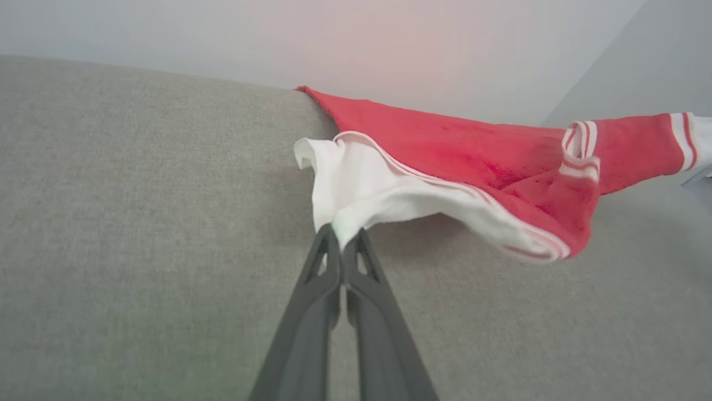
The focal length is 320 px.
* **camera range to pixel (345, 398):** 16.7 centimetres
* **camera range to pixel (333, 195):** 13.8 centimetres
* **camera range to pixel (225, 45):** 44.6 centimetres
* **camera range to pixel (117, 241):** 18.2 centimetres
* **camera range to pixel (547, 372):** 21.2 centimetres
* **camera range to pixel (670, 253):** 34.4 centimetres
